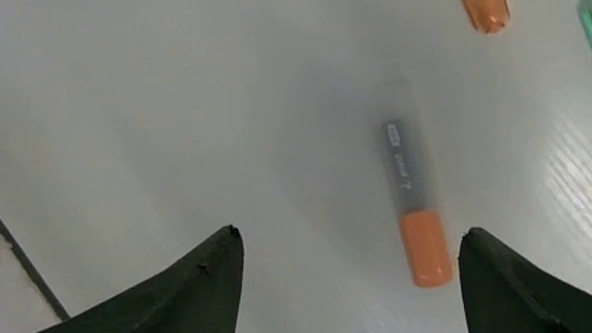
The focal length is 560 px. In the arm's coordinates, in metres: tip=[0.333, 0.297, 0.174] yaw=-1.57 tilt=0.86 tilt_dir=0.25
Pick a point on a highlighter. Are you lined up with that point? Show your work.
Highlighter: pixel (403, 151)
Going straight down, the gripper lands at: (440, 184)
Gap right in the picture ≈ -0.019 m
Gap up in the picture ≈ 0.020 m
Picture right, in the arm's axes = (cos(yaw), sin(yaw)) = (cos(-1.57), sin(-1.57)) = (0.001, -1.000)
Picture up, in the arm's axes = (-sin(yaw), cos(yaw)) = (1.000, 0.001)
Move = gap right · picture right + gap up · picture up = -0.019 · (0.001, -1.000) + 0.020 · (1.000, 0.001) = (0.020, 0.019) m
Target = tip + move = (0.333, 0.297) + (0.020, 0.019) = (0.353, 0.316) m
Distance to move = √(0.020² + 0.019²) = 0.028 m
Lined up (within 0.02 m)? 0.028 ≥ 0.02, so no
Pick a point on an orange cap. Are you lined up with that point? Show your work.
Orange cap: pixel (423, 228)
Going straight down, the gripper lands at: (440, 184)
Gap right in the picture ≈ -0.008 m
Gap up in the picture ≈ -0.024 m
Picture right, in the arm's axes = (cos(yaw), sin(yaw)) = (cos(-1.57), sin(-1.57)) = (0.001, -1.000)
Picture up, in the arm's axes = (-sin(yaw), cos(yaw)) = (1.000, 0.001)
Move = gap right · picture right + gap up · picture up = -0.008 · (0.001, -1.000) + (-0.024) · (1.000, 0.001) = (-0.024, 0.008) m
Target = tip + move = (0.333, 0.297) + (-0.024, 0.008) = (0.309, 0.305) m
Distance to move = √((-0.024)² + 0.008²) = 0.025 m
Lined up (within 0.02 m)? 0.025 ≥ 0.02, so no
